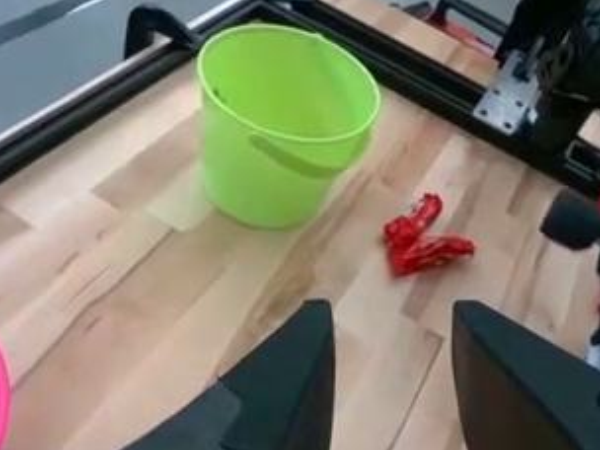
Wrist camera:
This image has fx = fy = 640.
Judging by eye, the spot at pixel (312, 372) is seventy-eight millimetres from the camera.
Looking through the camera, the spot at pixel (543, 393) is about seventy-one millimetres away.
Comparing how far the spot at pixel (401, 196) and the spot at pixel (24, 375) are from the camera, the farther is the spot at pixel (401, 196).
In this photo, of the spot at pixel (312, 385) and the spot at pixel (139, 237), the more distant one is the spot at pixel (139, 237).
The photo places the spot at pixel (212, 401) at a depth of seventy-one millimetres.
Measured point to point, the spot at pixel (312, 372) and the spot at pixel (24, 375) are three hundred eighty-eight millimetres apart.
